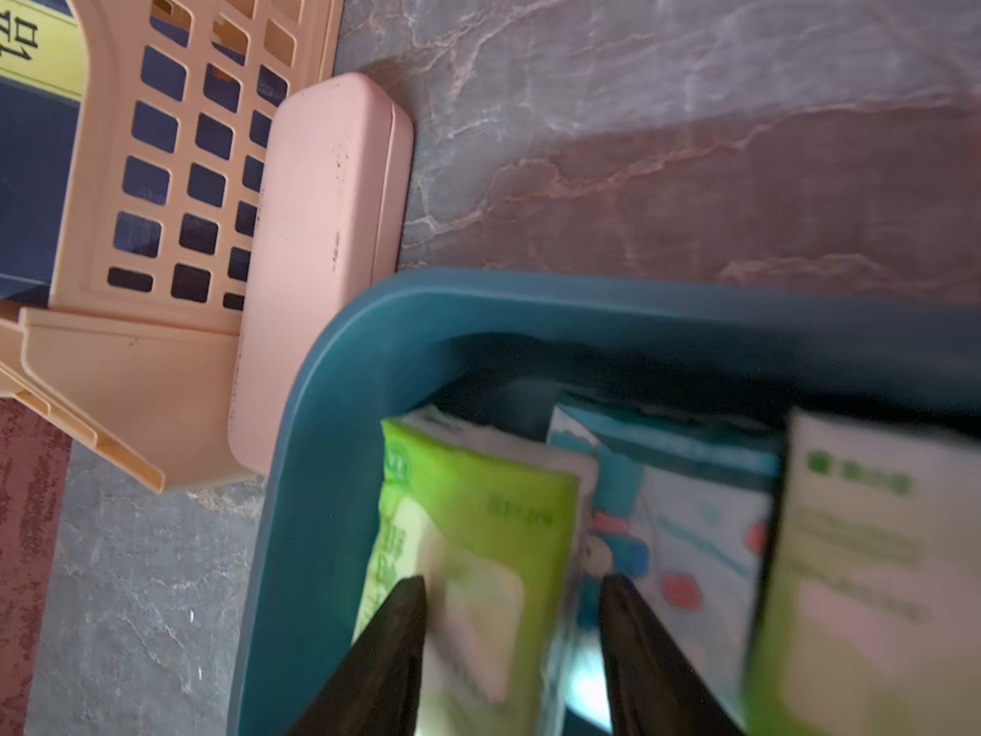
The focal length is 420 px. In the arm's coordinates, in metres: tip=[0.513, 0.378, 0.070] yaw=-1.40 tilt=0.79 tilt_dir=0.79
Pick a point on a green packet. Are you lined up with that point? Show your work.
Green packet: pixel (479, 516)
Where the gripper would land if it went straight down: (508, 603)
Offset right in the picture ~ 0.000 m
Offset up in the picture ~ 0.020 m
Picture right, in the arm's axes = (cos(yaw), sin(yaw)) = (cos(-1.40), sin(-1.40)) = (0.170, -0.985)
Picture up, in the arm's axes = (-sin(yaw), cos(yaw)) = (0.985, 0.170)
Move = offset right * picture right + offset up * picture up = 0.000 * (0.170, -0.985) + 0.020 * (0.985, 0.170) = (0.020, 0.003) m
New position = tip + move = (0.513, 0.378) + (0.020, 0.003) = (0.533, 0.381) m
Distance to move = sqrt(0.020**2 + 0.003**2) = 0.02022 m
Lined up (within 0.02 m)? 0.02022 >= 0.02, so no
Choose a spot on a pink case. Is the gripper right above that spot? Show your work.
Pink case: pixel (342, 135)
Where the gripper would land if it went straight down: (508, 603)
Offset right in the picture ~ -0.086 m
Offset up in the picture ~ 0.147 m
Picture right, in the arm's axes = (cos(yaw), sin(yaw)) = (cos(-1.40), sin(-1.40)) = (0.170, -0.985)
Picture up, in the arm's axes = (-sin(yaw), cos(yaw)) = (0.985, 0.170)
Move = offset right * picture right + offset up * picture up = -0.086 * (0.170, -0.985) + 0.147 * (0.985, 0.170) = (0.130, 0.110) m
New position = tip + move = (0.513, 0.378) + (0.130, 0.110) = (0.643, 0.488) m
Distance to move = sqrt(0.130**2 + 0.110**2) = 0.170 m
Lined up (within 0.02 m)? 0.170 >= 0.02, so no
